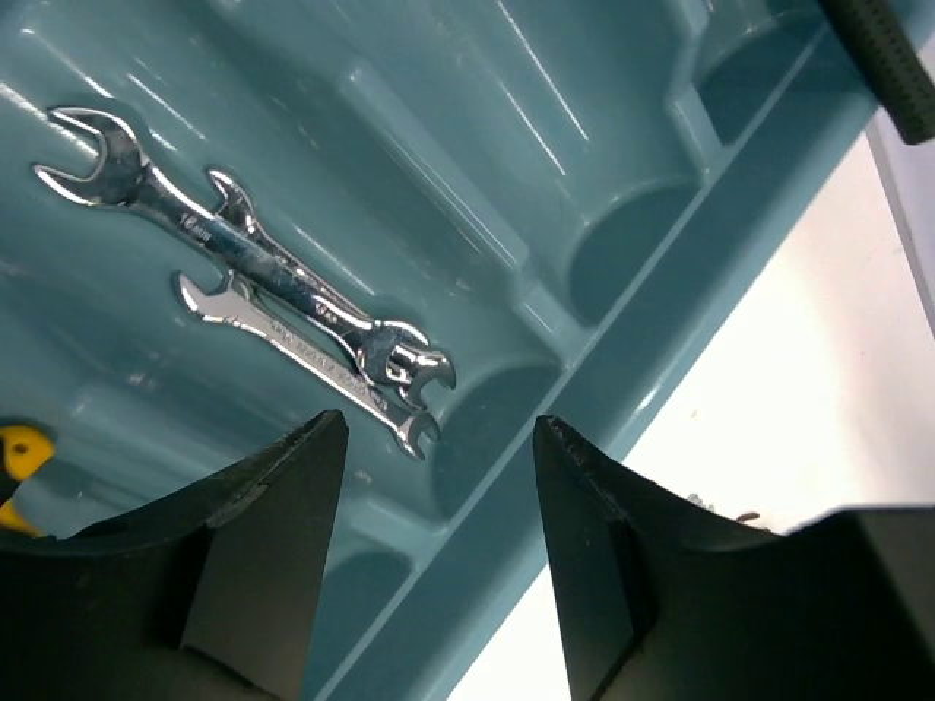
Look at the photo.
In the camera's image, would moving the hammer handle @ (x=893, y=59) straight to the right head it toward the wrenches @ (x=241, y=270)? Answer: no
Seen from the camera, would moving rightward make the gripper's sideways miss of the hammer handle @ (x=893, y=59) worse? Answer: no
Rejecting the object shown higher in the frame, which of the wrenches @ (x=241, y=270) or the hammer handle @ (x=893, y=59) would be chosen? Answer: the wrenches
Starting at the middle of the photo, does the path to the wrenches @ (x=241, y=270) head away from or towards the left border? Answer: towards
